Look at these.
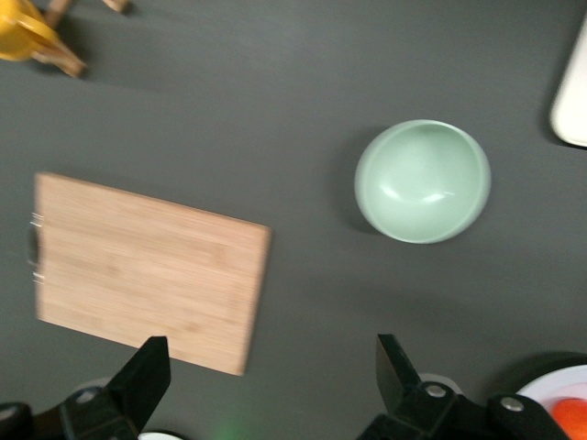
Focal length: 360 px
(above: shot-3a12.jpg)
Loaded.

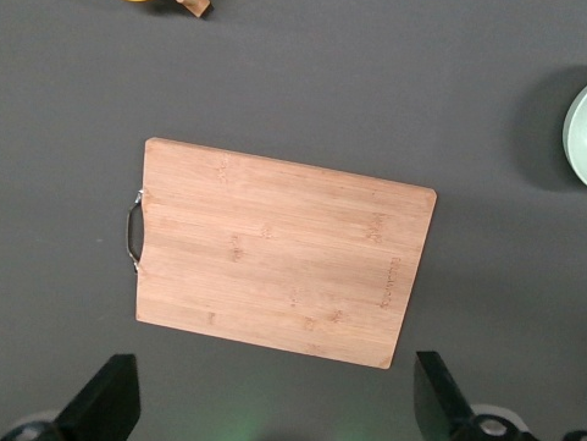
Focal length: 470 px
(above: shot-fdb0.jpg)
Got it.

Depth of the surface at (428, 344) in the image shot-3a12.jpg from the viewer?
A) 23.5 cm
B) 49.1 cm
B
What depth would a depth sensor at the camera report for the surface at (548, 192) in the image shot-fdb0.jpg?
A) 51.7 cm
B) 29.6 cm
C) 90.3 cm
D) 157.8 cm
A
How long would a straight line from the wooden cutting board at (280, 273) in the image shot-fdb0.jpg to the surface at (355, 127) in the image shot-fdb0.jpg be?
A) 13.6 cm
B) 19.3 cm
B
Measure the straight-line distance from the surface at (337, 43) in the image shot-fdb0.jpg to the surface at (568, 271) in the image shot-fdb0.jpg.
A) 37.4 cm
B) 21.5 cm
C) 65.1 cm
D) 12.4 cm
A
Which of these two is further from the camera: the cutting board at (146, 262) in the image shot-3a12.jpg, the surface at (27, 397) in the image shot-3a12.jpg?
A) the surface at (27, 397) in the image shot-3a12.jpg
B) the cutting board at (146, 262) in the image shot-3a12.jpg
A
